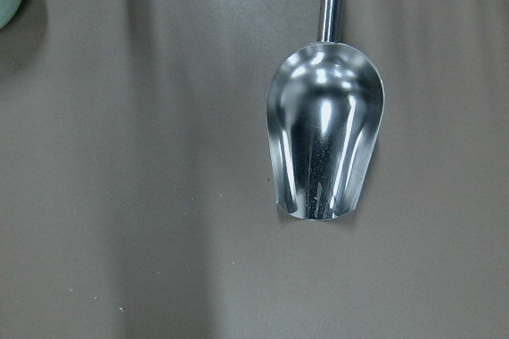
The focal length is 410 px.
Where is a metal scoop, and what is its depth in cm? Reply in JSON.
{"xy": [325, 95], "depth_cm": 33.8}
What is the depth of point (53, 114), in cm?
38.9
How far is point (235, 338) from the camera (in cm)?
37.8
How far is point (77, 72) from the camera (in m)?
0.388
